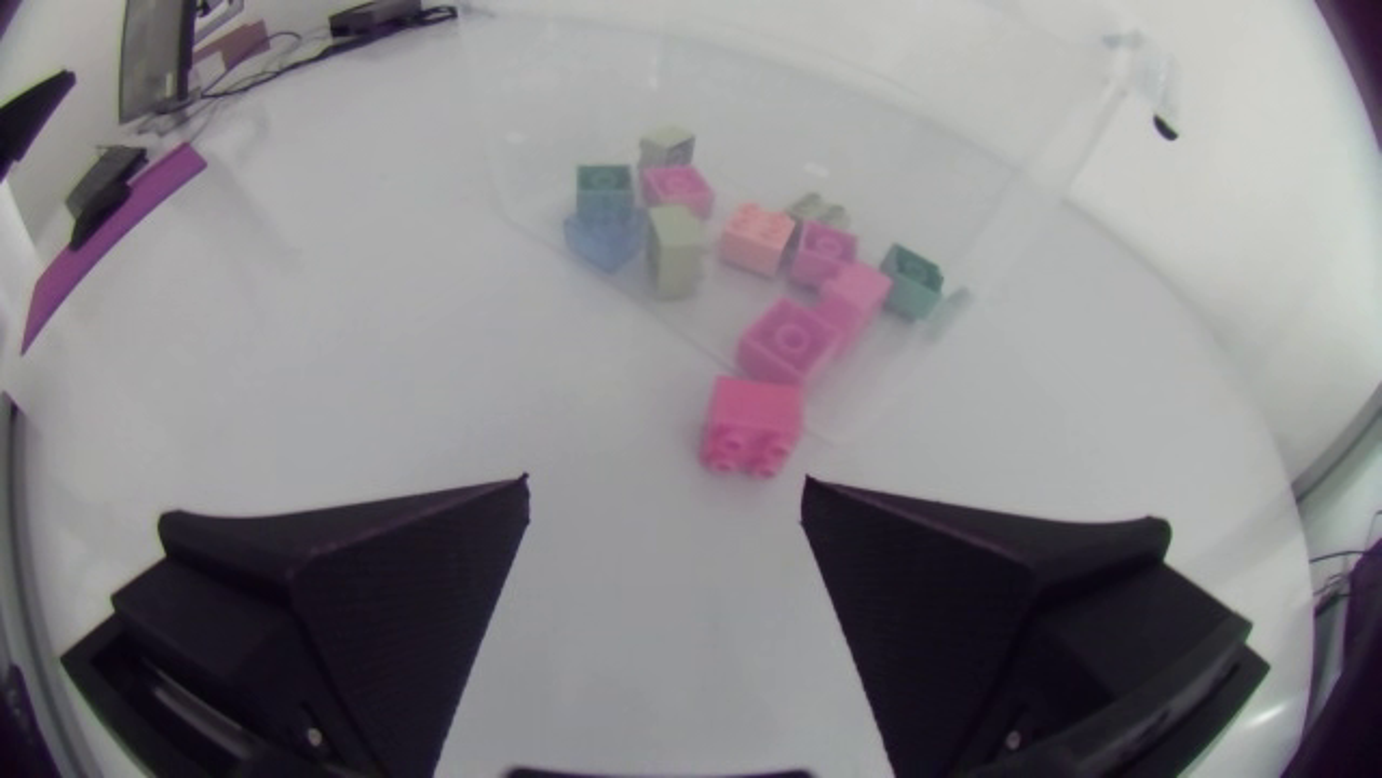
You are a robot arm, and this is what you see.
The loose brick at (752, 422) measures 3.3cm across.
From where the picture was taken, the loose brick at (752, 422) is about 16.1cm away.
